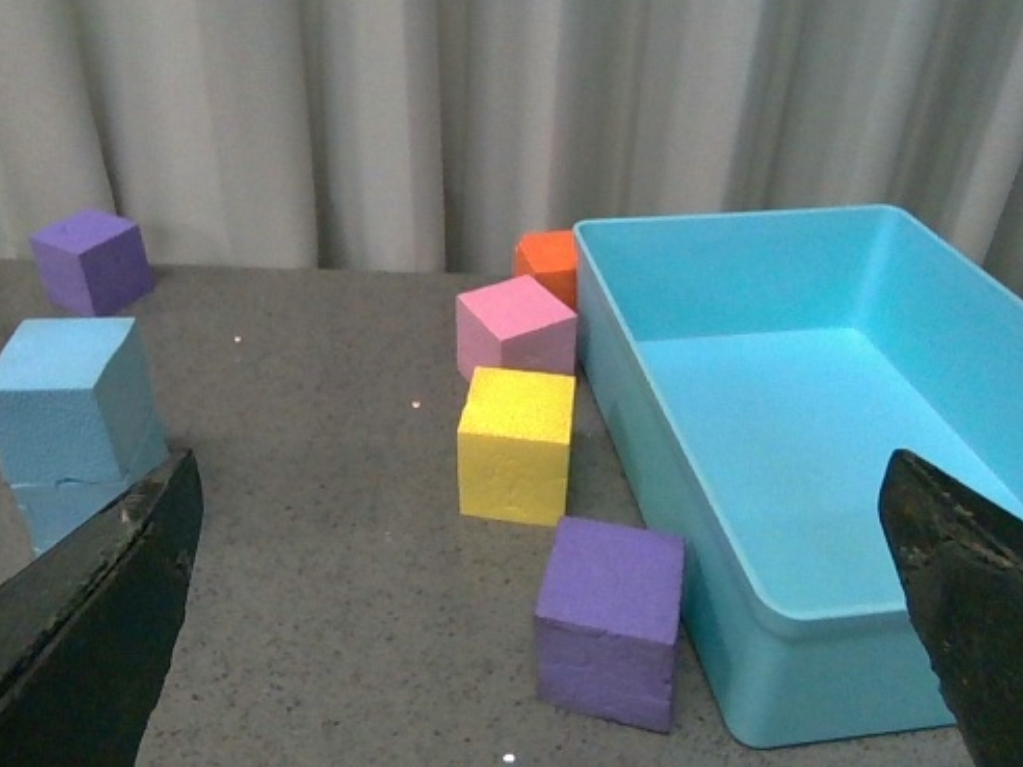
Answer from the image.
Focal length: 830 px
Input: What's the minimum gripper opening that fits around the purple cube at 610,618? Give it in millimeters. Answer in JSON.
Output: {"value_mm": 59}
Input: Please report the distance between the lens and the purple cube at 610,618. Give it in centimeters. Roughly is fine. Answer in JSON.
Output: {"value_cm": 34}
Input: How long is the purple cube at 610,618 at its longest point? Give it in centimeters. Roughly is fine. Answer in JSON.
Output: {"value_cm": 8}
